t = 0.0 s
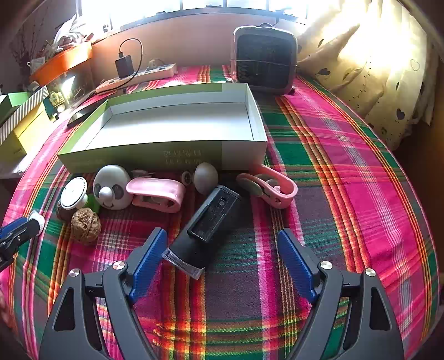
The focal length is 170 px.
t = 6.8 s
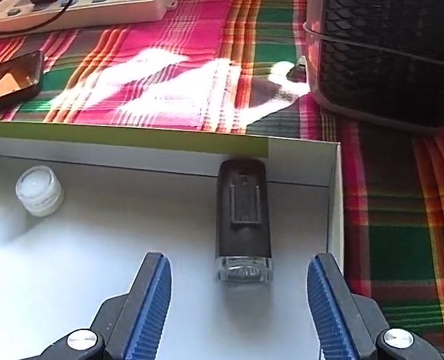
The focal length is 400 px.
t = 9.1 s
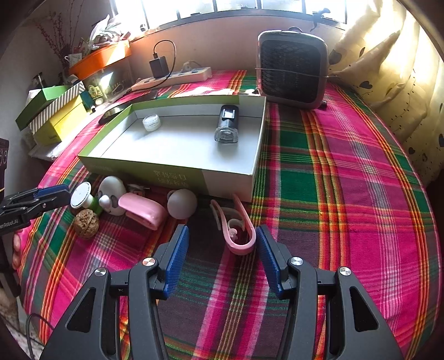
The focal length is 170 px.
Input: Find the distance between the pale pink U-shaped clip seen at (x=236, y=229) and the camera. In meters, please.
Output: 0.13 m
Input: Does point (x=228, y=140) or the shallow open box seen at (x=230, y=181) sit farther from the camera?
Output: Point (x=228, y=140)
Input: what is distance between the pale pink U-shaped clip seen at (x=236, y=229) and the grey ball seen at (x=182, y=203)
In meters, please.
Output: 0.05 m
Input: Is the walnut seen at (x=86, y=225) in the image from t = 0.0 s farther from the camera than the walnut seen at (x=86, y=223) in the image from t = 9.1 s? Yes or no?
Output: No
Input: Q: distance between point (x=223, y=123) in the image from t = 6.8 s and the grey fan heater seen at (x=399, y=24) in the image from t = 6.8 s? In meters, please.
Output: 0.13 m
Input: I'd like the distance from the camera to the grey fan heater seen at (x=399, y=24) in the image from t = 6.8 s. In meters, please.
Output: 0.19 m
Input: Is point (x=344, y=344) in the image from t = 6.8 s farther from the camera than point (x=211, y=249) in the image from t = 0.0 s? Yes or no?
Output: No
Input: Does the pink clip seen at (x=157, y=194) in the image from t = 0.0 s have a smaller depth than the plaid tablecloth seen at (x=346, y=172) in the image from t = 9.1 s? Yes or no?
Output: Yes
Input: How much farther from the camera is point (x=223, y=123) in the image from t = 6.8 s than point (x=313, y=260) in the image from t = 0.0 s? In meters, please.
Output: 0.20 m
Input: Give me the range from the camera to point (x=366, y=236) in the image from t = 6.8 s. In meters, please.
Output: 0.20 m
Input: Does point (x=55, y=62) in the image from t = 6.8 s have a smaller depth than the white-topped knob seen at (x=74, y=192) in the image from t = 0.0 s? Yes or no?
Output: No
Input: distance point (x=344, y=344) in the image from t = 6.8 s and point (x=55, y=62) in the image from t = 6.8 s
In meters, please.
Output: 0.37 m
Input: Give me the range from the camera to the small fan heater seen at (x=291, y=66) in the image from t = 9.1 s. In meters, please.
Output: 0.19 m
